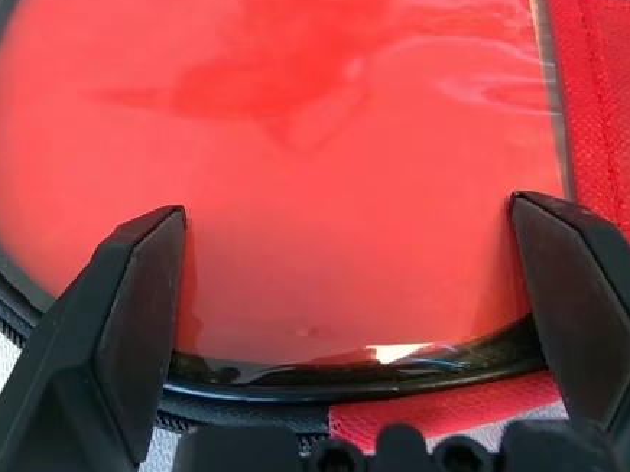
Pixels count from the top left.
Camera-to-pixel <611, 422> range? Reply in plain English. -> Somewhere near 7.9 centimeters.
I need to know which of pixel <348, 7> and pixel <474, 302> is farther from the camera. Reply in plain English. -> Farther: pixel <348, 7>
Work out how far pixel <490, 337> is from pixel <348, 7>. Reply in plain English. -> Around 8.7 centimeters, point to point.
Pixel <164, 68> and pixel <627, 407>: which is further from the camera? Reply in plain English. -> Pixel <164, 68> is further.
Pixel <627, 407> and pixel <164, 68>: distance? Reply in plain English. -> ~12.0 centimeters
